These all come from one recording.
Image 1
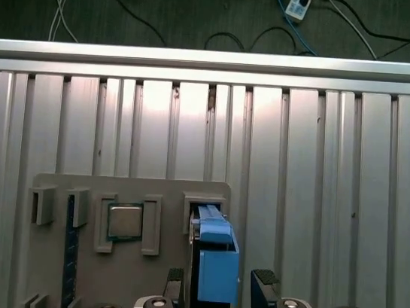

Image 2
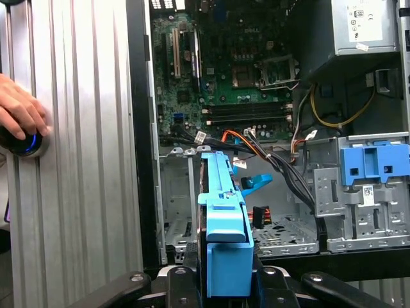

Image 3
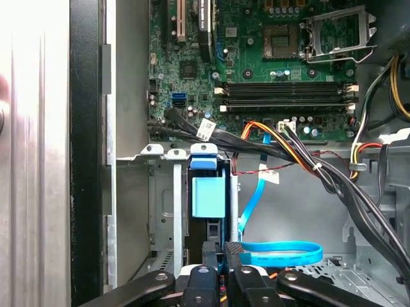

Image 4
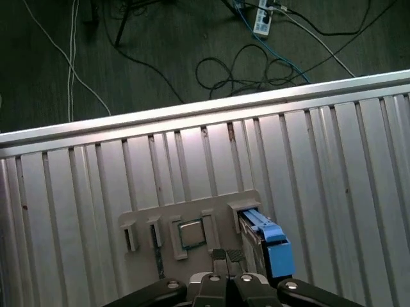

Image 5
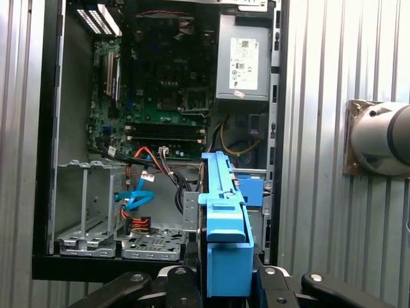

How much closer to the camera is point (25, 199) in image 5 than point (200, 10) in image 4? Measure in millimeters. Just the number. 667
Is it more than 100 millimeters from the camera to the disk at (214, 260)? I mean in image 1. yep
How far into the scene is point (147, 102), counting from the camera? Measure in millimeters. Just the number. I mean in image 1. 319
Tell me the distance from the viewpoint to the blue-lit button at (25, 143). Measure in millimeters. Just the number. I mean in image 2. 442
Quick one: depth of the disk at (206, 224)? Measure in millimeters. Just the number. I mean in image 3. 169
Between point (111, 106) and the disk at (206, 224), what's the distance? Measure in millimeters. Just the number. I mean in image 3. 98
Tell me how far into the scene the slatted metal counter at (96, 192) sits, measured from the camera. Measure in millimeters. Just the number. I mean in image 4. 372
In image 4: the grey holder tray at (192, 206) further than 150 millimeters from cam yep
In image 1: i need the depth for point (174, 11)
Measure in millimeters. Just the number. 1141
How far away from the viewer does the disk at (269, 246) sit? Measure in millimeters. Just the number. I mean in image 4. 218
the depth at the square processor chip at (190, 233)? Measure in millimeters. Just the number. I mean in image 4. 355
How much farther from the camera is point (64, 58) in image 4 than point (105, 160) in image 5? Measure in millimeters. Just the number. 663
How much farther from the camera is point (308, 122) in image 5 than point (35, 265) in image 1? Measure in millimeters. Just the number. 250
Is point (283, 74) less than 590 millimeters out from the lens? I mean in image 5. yep
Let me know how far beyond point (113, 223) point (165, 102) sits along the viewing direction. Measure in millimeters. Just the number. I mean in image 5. 115
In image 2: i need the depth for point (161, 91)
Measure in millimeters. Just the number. 456
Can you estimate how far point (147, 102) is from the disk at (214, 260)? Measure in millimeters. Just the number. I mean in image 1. 208
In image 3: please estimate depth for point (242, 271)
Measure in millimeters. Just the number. 115
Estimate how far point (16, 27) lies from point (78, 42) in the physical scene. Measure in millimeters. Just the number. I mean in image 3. 284
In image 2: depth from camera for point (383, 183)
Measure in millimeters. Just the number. 314
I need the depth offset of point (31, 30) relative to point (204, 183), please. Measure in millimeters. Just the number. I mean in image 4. 817
